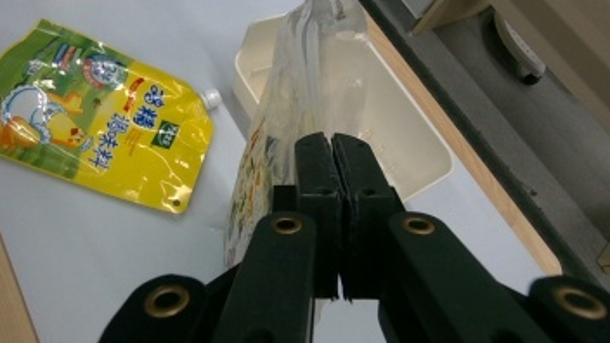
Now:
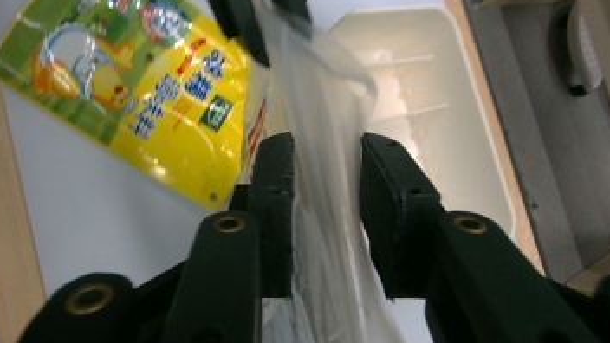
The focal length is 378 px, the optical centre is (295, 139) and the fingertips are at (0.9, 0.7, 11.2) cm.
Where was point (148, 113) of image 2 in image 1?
[104, 146]
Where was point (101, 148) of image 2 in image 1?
[66, 182]
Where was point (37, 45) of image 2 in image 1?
out of view
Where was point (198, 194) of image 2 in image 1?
[162, 203]
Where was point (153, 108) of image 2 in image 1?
[108, 141]
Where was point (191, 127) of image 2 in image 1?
[145, 150]
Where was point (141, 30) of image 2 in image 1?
[85, 80]
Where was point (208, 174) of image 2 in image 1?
[168, 185]
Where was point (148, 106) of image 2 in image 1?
[103, 141]
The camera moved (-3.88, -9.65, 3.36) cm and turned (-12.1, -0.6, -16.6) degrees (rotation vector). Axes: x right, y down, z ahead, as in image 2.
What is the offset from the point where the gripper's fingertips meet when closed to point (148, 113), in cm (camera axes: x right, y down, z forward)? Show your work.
Same point in image 1: (104, 146)
Lens distortion: small
Without the rotation = (104, 146) rotated by (12.1, 0.6, 16.6) degrees = (120, 10)
Shift in y = 10 - 113 = -103 px
Pixels from centre = 10 - 139 = -129 px
Depth = (focal length * move down - pixels from centre * move ahead) / shift = (378 * (-9.65) - (-129) * 3.36) / (-103) = (-3647.7 - (-433.44)) / (-103) = -3214.26 / (-103) = 31.2 cm
Right of the camera = (x - centre x) * depth / focal length = (148 - 295) * 31.2 / 378 = -12.1 cm
Down from the camera = (y - centre y) * depth / focal length = (113 - 139) * 31.2 / 378 = -2.1 cm
Offset = (right, down, depth) - fingertips = (-12.1, -2.1, 31.2) - (0.9, 0.7, 11.2) = (-13.0, -2.8, 20.0) cm
Between the fingers? no
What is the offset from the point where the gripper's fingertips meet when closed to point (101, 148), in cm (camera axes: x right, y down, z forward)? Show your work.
Same point in image 1: (66, 182)
Lens distortion: small
Without the rotation = (66, 182) rotated by (12.1, 0.6, 16.6) degrees = (76, 35)
Shift in y = 35 - 148 = -113 px
Pixels from centre = 35 - 139 = -104 px
Depth = (focal length * move down - pixels from centre * move ahead) / shift = (378 * (-9.65) - (-104) * 3.36) / (-113) = (-3647.7 - (-349.44)) / (-113) = -3298.26 / (-113) = 29.2 cm
Right of the camera = (x - centre x) * depth / focal length = (101 - 295) * 29.2 / 378 = -15.0 cm
Down from the camera = (y - centre y) * depth / focal length = (148 - 139) * 29.2 / 378 = 0.7 cm
Offset = (right, down, depth) - fingertips = (-15.0, 0.7, 29.2) - (0.9, 0.7, 11.2) = (-15.9, 0.0, 18.0) cm
Between the fingers? no
